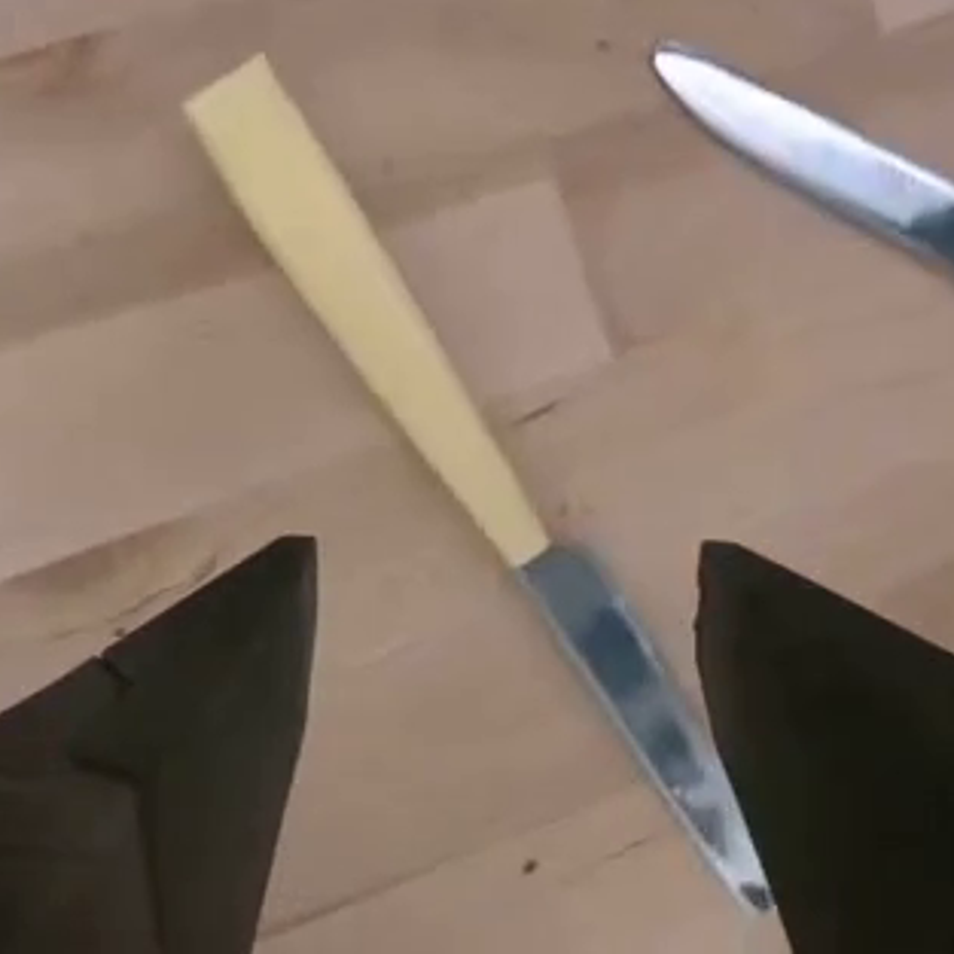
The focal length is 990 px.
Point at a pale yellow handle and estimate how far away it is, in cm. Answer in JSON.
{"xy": [291, 190], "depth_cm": 18.2}
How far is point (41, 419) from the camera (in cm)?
19.0
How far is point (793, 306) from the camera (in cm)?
21.4
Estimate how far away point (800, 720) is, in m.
0.08
